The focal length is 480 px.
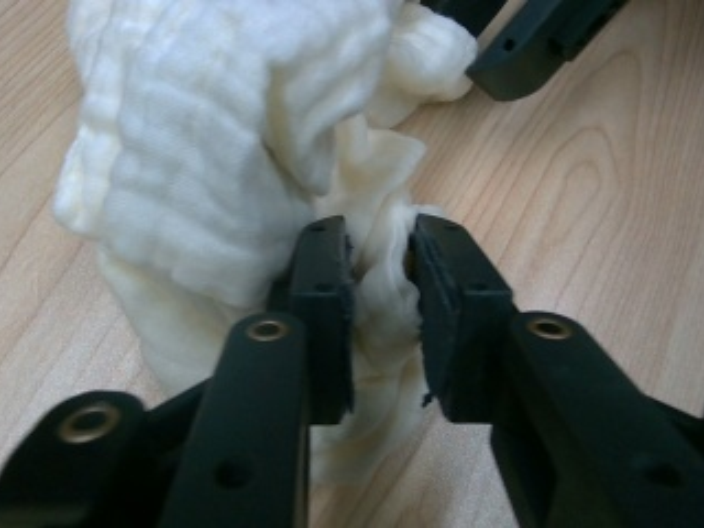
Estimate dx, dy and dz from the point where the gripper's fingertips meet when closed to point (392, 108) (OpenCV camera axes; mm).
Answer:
(3, -46, 24)

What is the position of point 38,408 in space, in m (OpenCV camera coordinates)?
(-0.070, 0.032, 0.105)

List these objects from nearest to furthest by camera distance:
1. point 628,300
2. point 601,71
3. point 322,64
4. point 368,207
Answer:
point 322,64, point 368,207, point 628,300, point 601,71

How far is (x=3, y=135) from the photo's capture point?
0.13 meters

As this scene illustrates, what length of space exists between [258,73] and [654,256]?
0.12 metres

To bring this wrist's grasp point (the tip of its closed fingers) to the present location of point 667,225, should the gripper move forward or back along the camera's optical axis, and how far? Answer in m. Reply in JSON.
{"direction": "forward", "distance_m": 0.022}

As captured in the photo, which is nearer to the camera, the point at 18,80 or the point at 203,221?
the point at 203,221

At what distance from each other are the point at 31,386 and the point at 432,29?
128mm

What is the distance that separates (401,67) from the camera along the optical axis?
122mm

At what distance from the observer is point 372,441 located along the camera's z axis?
99 mm

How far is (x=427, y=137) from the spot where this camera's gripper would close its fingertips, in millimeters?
51

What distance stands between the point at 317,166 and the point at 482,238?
2.37 inches

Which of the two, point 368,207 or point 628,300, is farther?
point 628,300

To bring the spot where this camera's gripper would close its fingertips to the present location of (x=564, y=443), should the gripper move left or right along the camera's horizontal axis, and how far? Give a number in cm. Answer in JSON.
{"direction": "right", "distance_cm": 1.6}

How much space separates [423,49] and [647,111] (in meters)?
0.08

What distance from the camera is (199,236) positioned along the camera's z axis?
79 millimetres

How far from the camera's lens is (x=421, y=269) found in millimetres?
92

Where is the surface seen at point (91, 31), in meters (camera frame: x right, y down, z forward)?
(-0.055, -0.049, 0.100)

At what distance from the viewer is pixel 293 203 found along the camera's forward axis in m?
0.09

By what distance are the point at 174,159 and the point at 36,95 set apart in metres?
0.10

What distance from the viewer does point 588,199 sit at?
0.445 ft

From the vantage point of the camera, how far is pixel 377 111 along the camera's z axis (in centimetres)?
13.3

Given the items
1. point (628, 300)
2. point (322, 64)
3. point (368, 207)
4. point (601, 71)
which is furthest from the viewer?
point (601, 71)

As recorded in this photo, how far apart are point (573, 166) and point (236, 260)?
10.6cm

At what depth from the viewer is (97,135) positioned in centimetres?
8.6

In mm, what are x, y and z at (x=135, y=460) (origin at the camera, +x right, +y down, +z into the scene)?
(-26, 23, 56)

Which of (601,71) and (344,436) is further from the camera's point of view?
(601,71)
